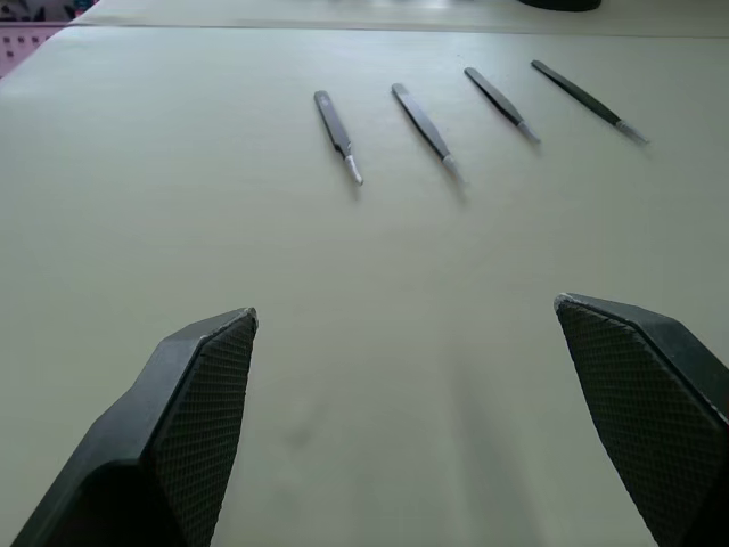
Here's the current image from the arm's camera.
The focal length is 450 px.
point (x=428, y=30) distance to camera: 379 mm
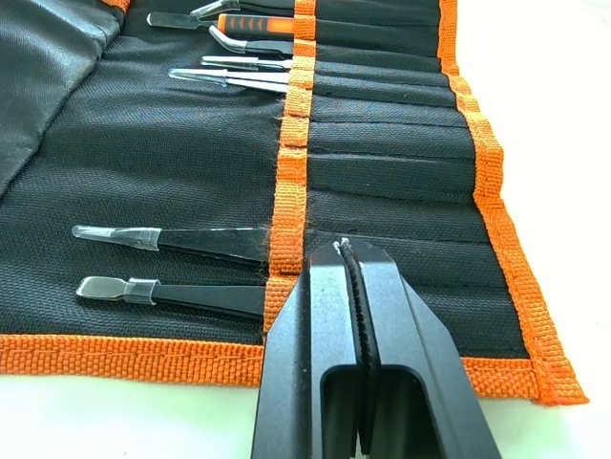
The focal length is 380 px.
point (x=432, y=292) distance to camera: 102 mm
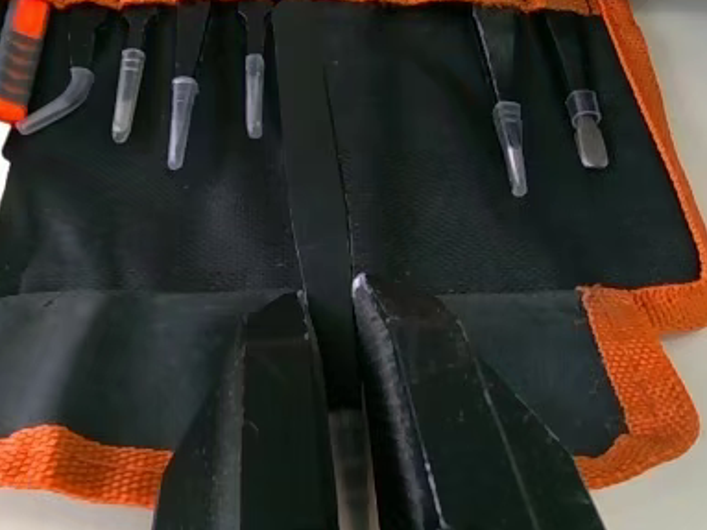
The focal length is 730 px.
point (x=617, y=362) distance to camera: 147 mm
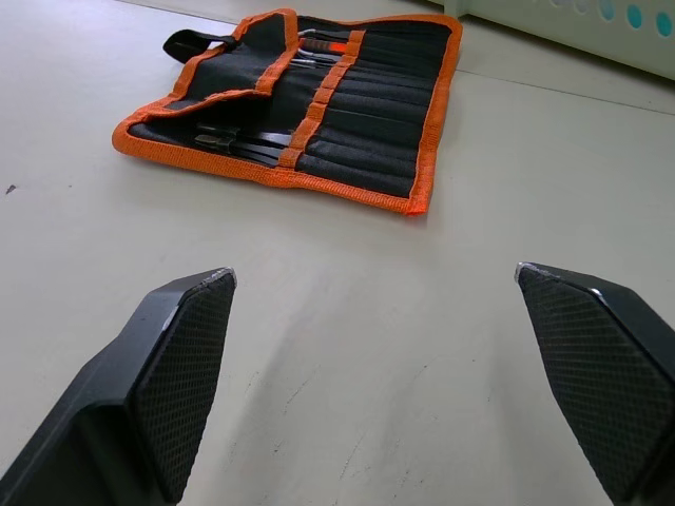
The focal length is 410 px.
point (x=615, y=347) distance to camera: 67 mm
